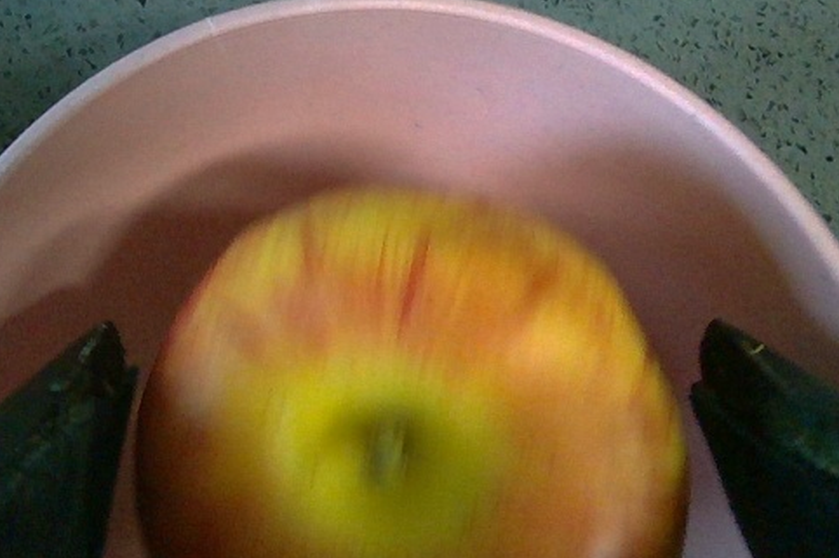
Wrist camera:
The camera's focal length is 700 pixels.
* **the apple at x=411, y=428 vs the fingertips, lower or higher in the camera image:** lower
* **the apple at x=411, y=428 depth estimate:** 2.9 inches
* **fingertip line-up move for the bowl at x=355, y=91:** 0.2 inches to the left; 1.0 inches up
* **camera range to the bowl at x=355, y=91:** 4.5 inches
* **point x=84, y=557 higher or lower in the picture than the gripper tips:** lower
